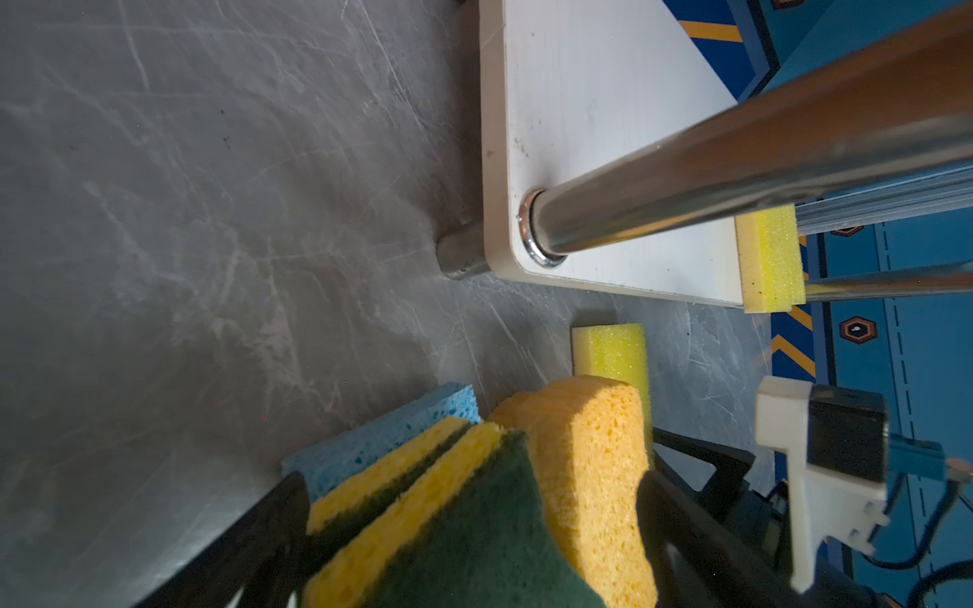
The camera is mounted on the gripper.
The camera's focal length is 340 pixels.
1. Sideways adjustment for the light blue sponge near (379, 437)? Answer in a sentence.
The off-center distance of the light blue sponge near (379, 437) from the gripper centerline is 3.4 cm left.
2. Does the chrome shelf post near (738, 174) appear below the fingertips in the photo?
No.
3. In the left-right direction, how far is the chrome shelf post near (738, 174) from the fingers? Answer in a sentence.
Lining my fingers up with the chrome shelf post near (738, 174) takes a sideways move of 6.6 cm right.
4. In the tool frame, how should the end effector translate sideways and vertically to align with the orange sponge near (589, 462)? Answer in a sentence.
In the gripper frame, pointing the fingers straight at the orange sponge near (589, 462) calls for a shift of 5.0 cm right and 3.6 cm down.
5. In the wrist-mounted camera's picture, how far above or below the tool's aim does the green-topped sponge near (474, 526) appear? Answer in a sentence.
Looking through the wrist camera, the vertical separation between the gripper's forward line and the green-topped sponge near (474, 526) is 0.2 cm down.
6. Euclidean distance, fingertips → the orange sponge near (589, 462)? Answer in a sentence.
From the fingertips, the distance to the orange sponge near (589, 462) comes to 7.3 cm.
